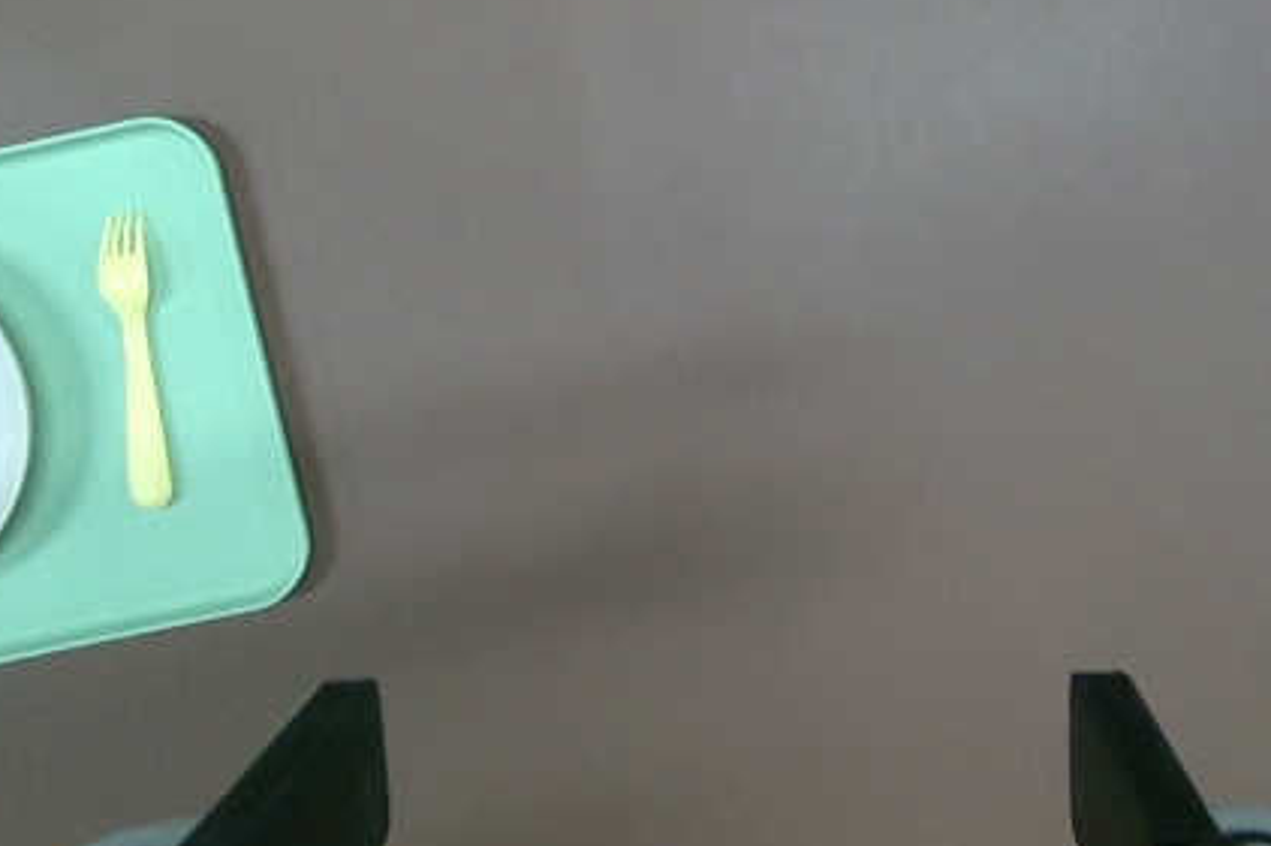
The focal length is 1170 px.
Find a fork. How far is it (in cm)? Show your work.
Pixel: (140, 356)
Edge pixels: (118, 215), (149, 509)
Size in pixels = sqrt((149 - 118)^2 + (509 - 215)^2) = 296 px
Actual size: about 15.7 cm
Depth = focal length * actual size / size in pixels = 1170 * 15.7 / 296 = 62.1 cm
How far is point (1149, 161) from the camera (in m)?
0.608
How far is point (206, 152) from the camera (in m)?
0.609
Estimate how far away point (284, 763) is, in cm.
12.6
